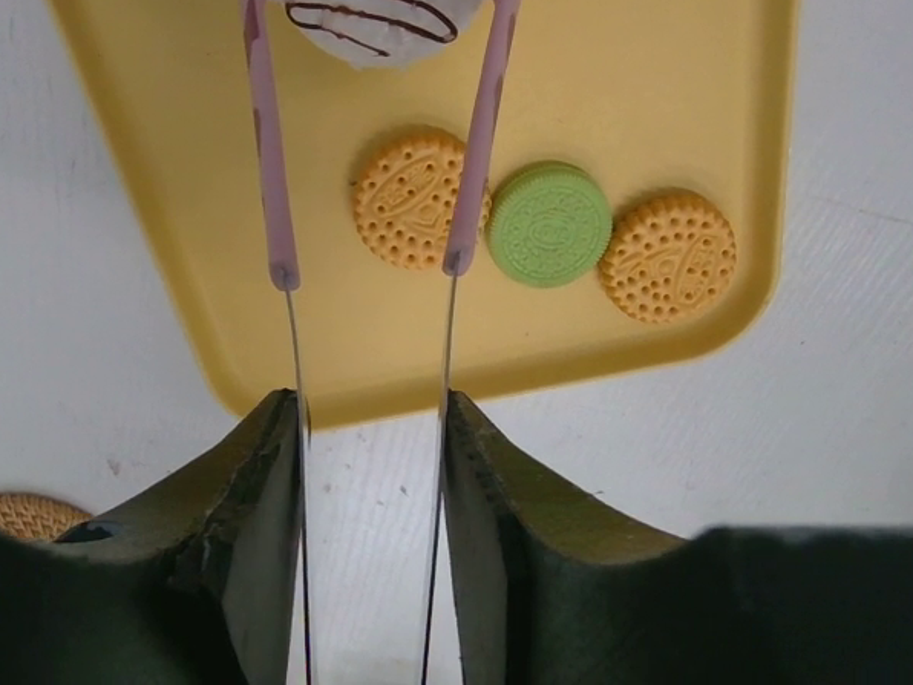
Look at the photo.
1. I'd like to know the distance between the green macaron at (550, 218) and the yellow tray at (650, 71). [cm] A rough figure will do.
The green macaron at (550, 218) and the yellow tray at (650, 71) sit about 6 centimetres from each other.
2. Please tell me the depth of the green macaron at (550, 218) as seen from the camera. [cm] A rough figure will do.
From the viewpoint of this photo, the green macaron at (550, 218) is 24 centimetres away.
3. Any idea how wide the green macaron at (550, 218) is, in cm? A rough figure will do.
Measured across, the green macaron at (550, 218) comes to 4 centimetres.
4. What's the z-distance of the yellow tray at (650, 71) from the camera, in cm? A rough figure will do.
Seen from the camera, the yellow tray at (650, 71) lies at a depth of 22 centimetres.
